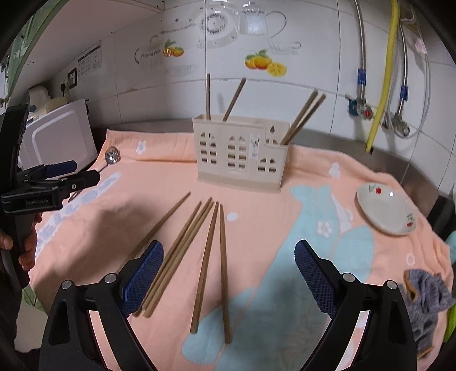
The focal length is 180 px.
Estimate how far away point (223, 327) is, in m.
0.16
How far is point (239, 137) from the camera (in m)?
0.31
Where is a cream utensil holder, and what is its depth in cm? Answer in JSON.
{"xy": [239, 152], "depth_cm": 33.2}
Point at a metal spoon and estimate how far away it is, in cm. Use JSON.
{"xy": [111, 155], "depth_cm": 48.5}
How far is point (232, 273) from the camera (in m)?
0.22
